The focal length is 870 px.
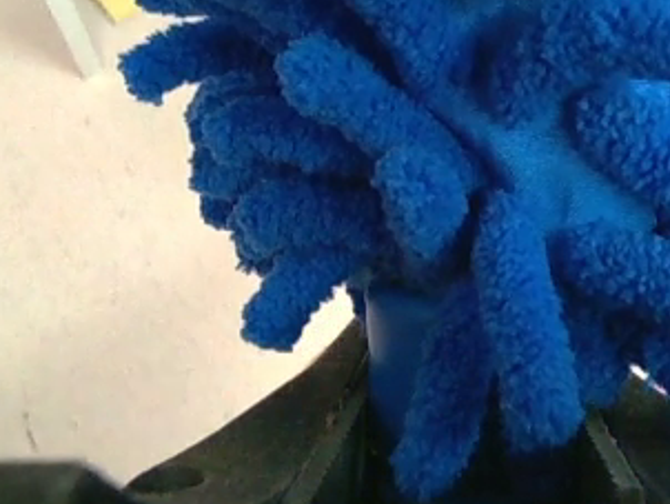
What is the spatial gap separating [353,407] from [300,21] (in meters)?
0.042

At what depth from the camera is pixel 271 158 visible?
0.324 ft

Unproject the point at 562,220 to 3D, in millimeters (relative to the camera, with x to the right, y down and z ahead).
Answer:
(24, -3, 89)

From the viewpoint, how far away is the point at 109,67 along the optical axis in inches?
18.44

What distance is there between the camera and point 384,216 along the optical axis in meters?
0.090

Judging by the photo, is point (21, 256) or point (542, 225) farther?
point (21, 256)

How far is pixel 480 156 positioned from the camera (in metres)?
0.088

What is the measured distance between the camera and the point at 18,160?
17.65 inches

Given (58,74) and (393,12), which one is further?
(58,74)

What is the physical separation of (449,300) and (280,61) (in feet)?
0.099

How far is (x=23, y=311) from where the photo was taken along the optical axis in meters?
0.420

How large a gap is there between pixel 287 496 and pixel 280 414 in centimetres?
2.7

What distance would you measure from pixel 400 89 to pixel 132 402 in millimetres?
340

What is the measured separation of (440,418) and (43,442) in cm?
34.0

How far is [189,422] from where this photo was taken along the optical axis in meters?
0.400

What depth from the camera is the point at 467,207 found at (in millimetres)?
90

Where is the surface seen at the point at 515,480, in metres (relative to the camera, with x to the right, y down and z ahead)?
(0.019, 0.024, 0.093)

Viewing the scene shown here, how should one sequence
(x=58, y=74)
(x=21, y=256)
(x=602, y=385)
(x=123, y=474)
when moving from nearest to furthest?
1. (x=602, y=385)
2. (x=123, y=474)
3. (x=21, y=256)
4. (x=58, y=74)

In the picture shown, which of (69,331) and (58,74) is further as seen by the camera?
(58,74)

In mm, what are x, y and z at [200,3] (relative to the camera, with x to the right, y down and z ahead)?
(-15, -29, 103)

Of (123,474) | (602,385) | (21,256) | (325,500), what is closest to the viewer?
(325,500)

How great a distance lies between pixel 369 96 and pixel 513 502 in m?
0.046

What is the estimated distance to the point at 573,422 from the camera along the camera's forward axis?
0.087 m
